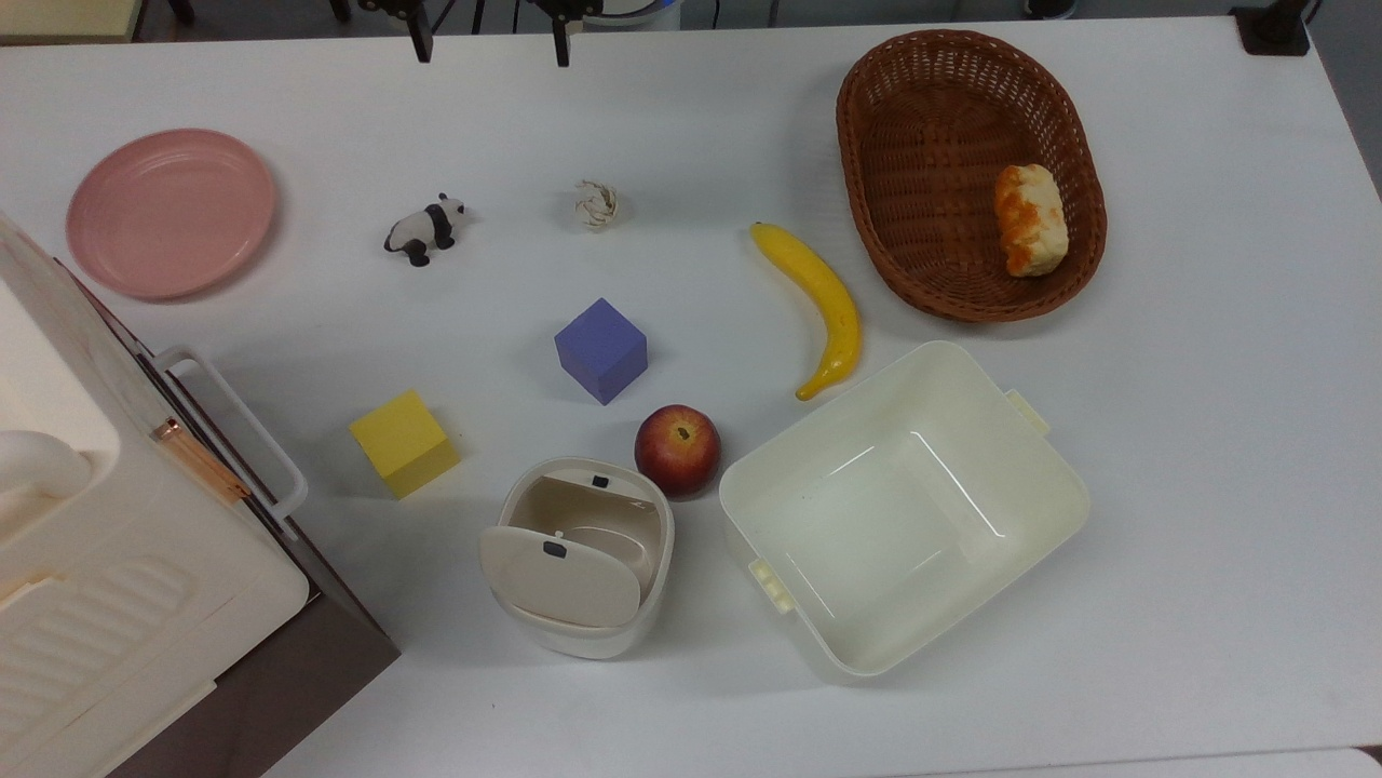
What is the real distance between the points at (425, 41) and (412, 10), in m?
0.032
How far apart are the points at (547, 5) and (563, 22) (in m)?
0.015
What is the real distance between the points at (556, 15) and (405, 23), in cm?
10.0
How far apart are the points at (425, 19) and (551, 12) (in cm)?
9.2
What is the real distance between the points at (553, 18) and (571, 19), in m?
0.013
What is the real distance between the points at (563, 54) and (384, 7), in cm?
11.4
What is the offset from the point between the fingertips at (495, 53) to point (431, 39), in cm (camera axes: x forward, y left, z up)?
-0.4, 4.2, 0.8
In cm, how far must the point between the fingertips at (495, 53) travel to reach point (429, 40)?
4.3
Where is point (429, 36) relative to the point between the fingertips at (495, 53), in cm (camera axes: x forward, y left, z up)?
-0.8, 4.2, 0.9
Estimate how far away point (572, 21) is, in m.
0.625
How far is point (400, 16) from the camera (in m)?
0.606
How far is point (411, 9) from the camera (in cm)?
60.0
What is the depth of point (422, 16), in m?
0.624
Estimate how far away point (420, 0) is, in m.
0.589
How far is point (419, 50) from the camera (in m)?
0.633
